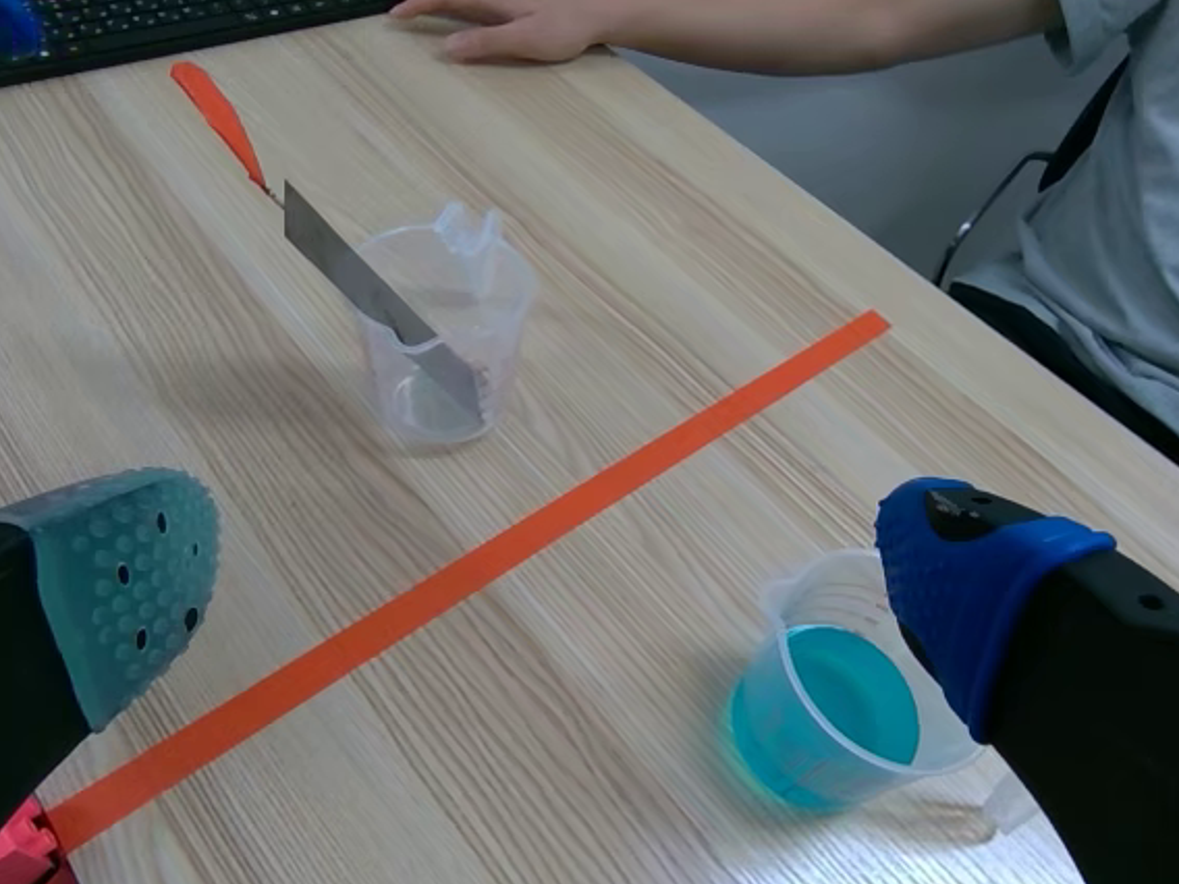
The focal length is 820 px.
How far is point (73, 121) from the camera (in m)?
0.55
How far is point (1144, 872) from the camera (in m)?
0.07
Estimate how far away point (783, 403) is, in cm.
49.9
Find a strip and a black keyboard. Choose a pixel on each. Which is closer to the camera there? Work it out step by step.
Strip: at (206, 739), depth ~ 34.1 cm
Black keyboard: at (92, 30), depth ~ 59.4 cm
Comparison: 34.1 < 59.4
Answer: strip
